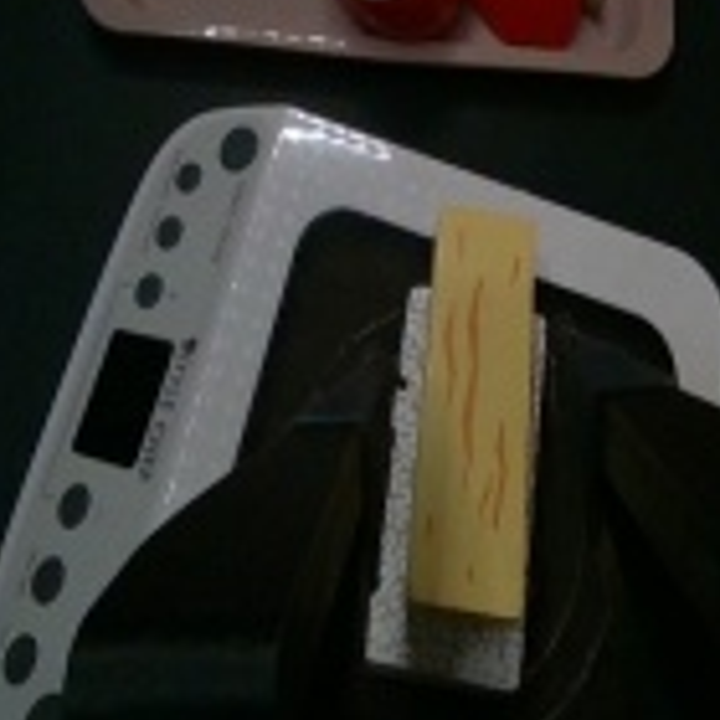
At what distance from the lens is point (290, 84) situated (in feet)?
0.958

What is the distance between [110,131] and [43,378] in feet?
0.224

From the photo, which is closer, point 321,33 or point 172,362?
point 172,362

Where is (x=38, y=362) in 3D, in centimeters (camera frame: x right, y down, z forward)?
(-9.9, 0.0, 26.5)

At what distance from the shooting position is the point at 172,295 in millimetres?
244

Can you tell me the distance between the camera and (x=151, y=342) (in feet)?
0.787

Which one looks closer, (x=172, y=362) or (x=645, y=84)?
(x=172, y=362)

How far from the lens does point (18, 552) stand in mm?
227

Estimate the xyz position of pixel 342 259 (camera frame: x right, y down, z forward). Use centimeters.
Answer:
(-0.5, -2.3, 24.4)

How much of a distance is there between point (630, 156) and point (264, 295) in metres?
0.141

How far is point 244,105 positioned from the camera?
0.950 ft

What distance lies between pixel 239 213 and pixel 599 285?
109 millimetres

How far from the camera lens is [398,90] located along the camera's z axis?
0.957 feet

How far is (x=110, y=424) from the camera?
0.766 ft

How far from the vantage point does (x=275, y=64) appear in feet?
0.966

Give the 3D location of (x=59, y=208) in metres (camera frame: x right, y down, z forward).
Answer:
(-0.099, -0.039, 0.279)

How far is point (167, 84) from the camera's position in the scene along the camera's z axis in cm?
29.2

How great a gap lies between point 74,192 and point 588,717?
20.3 cm

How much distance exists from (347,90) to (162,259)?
0.086 metres

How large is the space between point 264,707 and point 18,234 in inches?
9.22
